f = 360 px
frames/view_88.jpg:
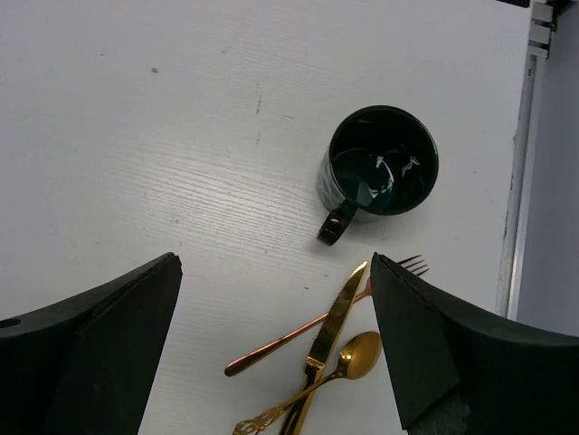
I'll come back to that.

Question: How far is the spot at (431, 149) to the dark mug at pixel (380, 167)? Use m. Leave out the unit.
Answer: 0.077

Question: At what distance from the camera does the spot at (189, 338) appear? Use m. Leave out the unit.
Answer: 0.323

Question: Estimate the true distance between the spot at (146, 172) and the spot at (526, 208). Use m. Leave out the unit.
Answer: 0.400

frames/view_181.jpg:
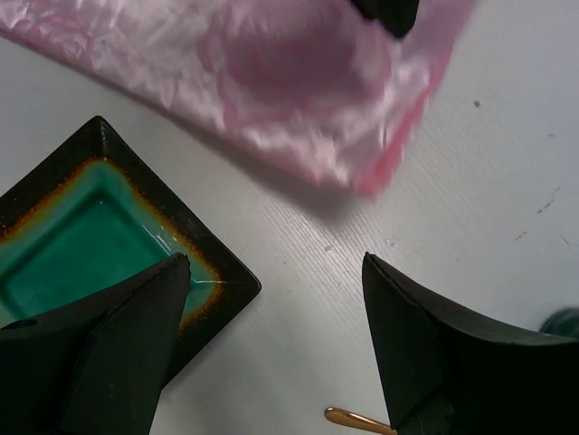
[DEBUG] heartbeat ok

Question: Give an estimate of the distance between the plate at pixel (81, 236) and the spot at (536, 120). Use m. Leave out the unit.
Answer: 0.417

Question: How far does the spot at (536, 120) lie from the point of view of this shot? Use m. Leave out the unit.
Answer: 0.321

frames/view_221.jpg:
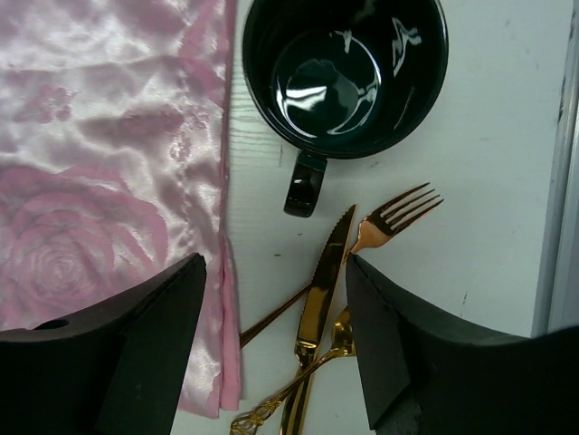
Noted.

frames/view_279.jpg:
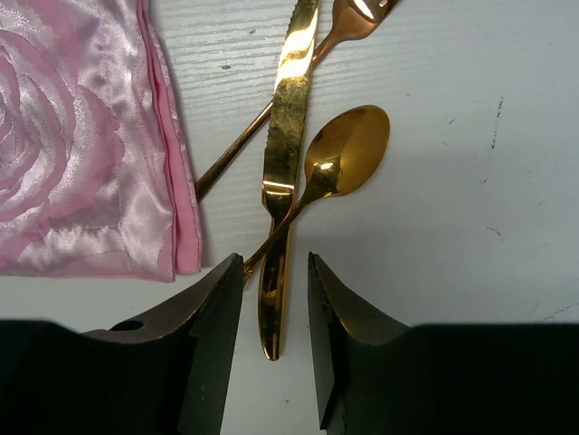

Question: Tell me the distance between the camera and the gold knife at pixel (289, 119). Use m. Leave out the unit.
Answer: 0.184

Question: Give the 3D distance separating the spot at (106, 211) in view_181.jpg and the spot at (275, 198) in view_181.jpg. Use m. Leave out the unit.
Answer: 0.145

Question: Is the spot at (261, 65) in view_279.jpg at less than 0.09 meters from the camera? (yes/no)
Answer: no

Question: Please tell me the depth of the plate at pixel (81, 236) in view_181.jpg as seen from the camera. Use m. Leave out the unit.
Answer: 0.298

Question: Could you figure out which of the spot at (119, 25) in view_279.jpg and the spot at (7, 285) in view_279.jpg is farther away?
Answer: spot at (7, 285) in view_279.jpg

